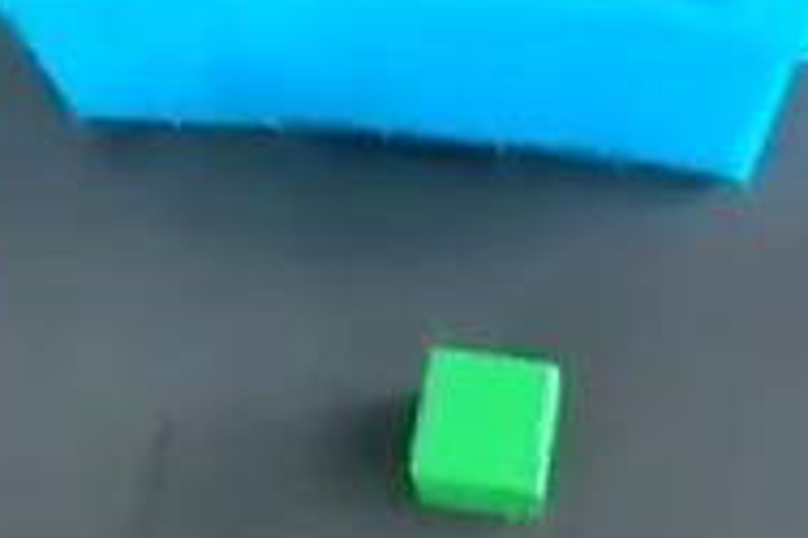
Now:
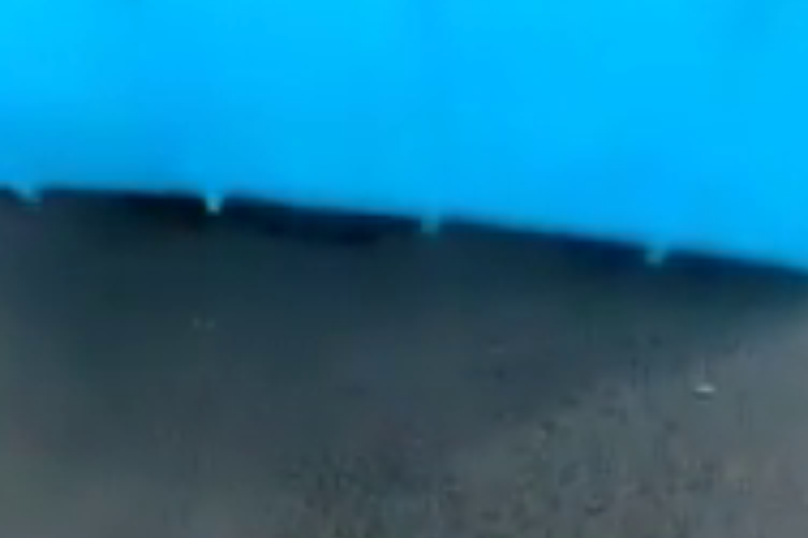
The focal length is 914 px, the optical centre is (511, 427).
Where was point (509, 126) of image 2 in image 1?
[524, 100]
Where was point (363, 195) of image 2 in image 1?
[454, 135]
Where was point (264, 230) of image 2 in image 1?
[401, 153]
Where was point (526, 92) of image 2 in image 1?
[530, 84]
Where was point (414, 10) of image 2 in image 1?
[478, 48]
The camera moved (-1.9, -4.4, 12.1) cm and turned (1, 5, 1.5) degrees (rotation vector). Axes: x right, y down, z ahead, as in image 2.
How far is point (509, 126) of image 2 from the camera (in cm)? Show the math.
In image 1: (524, 100)
Lens distortion: too large to triangulate
Estimated depth ≈ 11.1 cm
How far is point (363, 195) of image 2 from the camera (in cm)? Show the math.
In image 1: (454, 135)
Lens distortion: too large to triangulate
Estimated depth ≈ 13.0 cm
